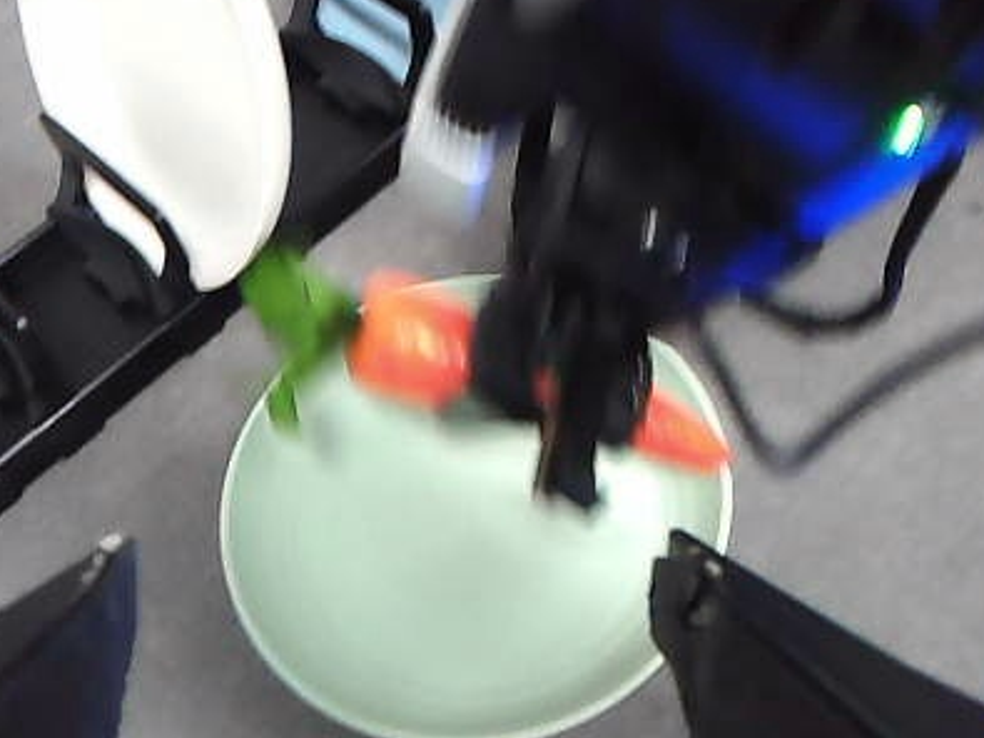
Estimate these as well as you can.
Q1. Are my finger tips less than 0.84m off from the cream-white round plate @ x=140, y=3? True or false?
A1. true

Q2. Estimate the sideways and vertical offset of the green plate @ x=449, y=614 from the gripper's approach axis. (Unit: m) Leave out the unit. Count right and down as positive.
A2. (0.020, 0.182)

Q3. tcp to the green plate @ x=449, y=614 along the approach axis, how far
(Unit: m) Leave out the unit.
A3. 0.261

